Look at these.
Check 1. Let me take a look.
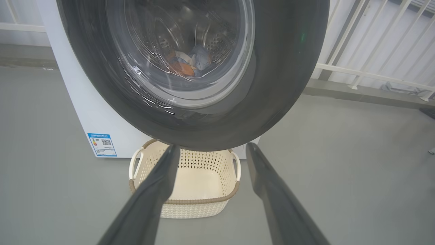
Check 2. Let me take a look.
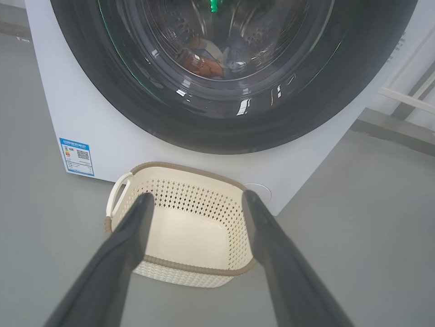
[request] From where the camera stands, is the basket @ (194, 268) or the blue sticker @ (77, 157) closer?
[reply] Depth-wise, of the basket @ (194, 268) and the blue sticker @ (77, 157), the nearer is the basket.
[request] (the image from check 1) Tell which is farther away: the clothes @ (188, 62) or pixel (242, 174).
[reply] From the camera's viewpoint, the farther of the clothes @ (188, 62) and pixel (242, 174) is pixel (242, 174).
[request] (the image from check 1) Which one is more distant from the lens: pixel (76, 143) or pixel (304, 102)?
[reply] From the camera's viewpoint, the farther of pixel (76, 143) and pixel (304, 102) is pixel (304, 102).
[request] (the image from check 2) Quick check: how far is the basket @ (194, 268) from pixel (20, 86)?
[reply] The 3D distance between the basket @ (194, 268) and pixel (20, 86) comes to 87.5 cm.
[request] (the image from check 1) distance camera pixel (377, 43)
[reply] The range from the camera to pixel (377, 43) is 124.6 cm.
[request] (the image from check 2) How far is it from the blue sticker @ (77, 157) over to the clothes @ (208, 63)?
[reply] Taking depth into account, the blue sticker @ (77, 157) and the clothes @ (208, 63) are 36.4 cm apart.
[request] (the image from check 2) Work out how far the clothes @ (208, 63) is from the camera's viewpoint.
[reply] The clothes @ (208, 63) sits 45.2 cm from the camera.
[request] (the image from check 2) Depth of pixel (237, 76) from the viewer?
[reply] Along the camera's viewing axis, pixel (237, 76) is 42.6 cm out.
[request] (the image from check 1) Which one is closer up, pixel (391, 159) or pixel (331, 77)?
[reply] Looking at pixel (391, 159) and pixel (331, 77), what sits nearer the lens is pixel (391, 159).
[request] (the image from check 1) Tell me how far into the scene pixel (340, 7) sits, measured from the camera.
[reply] Along the camera's viewing axis, pixel (340, 7) is 110.8 cm out.
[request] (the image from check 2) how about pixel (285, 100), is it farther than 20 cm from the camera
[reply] yes
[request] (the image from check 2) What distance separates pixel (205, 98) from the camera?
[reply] The distance between the lens and pixel (205, 98) is 39.1 cm.
